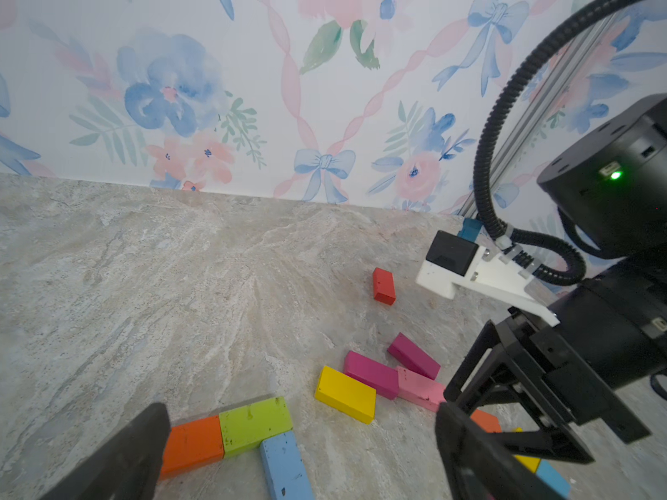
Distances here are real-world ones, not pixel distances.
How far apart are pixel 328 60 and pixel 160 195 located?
0.351 meters

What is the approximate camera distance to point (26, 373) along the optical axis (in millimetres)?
200

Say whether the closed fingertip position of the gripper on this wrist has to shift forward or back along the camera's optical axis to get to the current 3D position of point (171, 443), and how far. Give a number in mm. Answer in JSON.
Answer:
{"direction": "forward", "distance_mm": 101}

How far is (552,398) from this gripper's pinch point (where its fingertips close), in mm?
156

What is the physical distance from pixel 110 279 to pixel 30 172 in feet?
0.890

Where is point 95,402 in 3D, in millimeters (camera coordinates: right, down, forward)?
(-193, 116, 205)

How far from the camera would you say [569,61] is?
64.9 centimetres

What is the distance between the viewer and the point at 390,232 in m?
0.601

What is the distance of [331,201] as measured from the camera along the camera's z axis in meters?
0.641

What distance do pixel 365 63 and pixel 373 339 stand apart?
44.1cm

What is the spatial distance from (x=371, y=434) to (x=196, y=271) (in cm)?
26.1

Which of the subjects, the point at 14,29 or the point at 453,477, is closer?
the point at 453,477

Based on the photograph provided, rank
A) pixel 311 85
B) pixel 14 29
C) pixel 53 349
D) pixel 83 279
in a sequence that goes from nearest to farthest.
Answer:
pixel 53 349 < pixel 83 279 < pixel 14 29 < pixel 311 85

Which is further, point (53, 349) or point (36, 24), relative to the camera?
point (36, 24)

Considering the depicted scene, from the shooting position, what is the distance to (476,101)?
0.651 meters

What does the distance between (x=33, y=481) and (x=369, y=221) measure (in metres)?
0.559

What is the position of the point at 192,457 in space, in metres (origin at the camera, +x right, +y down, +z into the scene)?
(-0.104, 0.143, 0.194)

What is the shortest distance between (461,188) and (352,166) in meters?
0.346

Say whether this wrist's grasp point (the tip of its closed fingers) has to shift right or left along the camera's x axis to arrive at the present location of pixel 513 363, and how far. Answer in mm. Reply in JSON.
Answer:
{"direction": "right", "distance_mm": 119}

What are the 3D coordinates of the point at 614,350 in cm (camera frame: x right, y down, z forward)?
(15.7, 5.3, 17.6)

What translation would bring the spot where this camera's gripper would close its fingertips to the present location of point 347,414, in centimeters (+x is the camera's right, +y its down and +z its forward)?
(2.2, 9.9, 18.1)

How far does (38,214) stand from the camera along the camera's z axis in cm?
31.6

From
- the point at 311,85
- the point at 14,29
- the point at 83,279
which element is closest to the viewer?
the point at 83,279

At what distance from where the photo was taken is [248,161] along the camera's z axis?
0.512 m

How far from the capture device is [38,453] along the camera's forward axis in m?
0.173

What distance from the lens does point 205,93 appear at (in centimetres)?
42.5

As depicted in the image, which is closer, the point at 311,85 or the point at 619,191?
the point at 619,191
